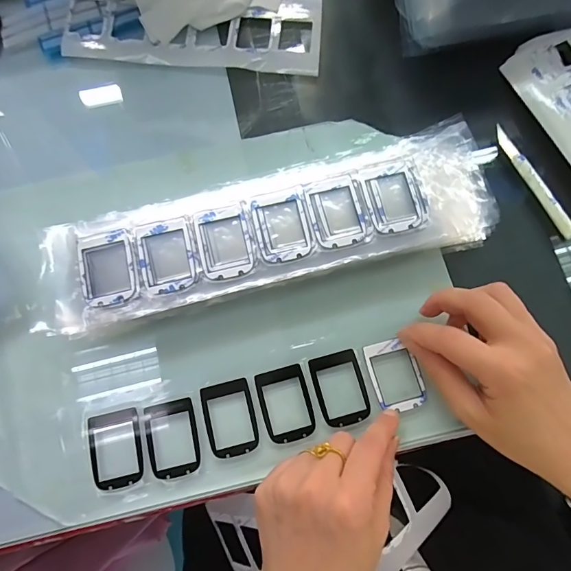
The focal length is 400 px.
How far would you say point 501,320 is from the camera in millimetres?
254

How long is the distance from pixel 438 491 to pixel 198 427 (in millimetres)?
186

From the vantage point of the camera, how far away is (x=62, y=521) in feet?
0.925

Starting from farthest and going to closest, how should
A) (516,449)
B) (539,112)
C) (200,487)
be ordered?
(539,112) > (200,487) > (516,449)

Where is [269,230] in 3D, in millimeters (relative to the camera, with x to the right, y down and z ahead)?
(-11, -39, 281)

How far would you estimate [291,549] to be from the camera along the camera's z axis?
0.751 feet

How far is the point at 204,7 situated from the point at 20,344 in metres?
0.331

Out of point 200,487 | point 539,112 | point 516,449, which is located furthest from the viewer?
point 539,112

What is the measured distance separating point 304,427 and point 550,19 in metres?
0.408

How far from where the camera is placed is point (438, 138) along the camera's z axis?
0.984 ft

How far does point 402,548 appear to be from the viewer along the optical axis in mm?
277

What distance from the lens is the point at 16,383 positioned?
0.308m

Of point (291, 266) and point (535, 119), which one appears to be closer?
point (291, 266)

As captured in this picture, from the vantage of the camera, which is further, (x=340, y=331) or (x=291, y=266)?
(x=340, y=331)

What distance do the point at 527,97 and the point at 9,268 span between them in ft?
1.434

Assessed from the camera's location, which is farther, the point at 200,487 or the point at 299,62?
the point at 299,62

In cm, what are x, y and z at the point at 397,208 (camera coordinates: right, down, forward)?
(7.8, -5.4, 28.4)

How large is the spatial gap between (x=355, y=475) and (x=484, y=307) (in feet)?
0.434

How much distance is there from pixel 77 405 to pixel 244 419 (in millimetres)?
128

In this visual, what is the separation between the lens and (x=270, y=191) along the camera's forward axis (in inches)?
11.40

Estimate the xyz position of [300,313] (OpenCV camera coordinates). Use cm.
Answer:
(1.2, 2.1, 30.5)

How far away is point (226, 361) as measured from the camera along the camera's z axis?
0.300m

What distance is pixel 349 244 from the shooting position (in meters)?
0.278
